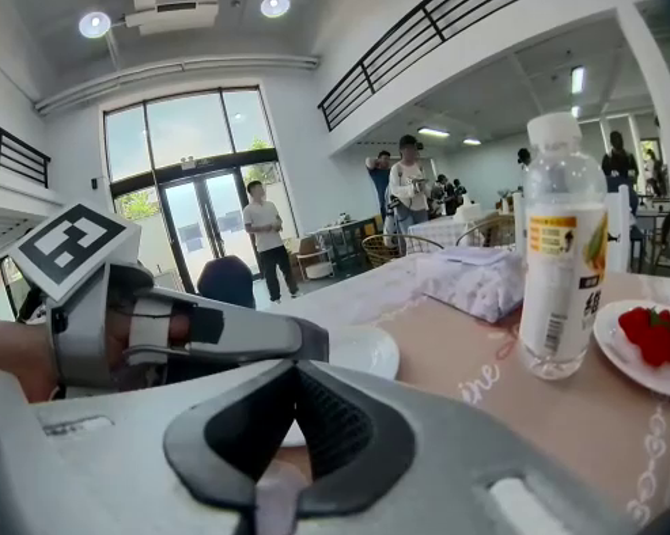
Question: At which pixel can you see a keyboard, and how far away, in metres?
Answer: no keyboard in view

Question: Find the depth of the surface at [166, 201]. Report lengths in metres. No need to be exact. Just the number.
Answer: 2.9

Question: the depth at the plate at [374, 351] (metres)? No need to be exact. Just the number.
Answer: 0.2

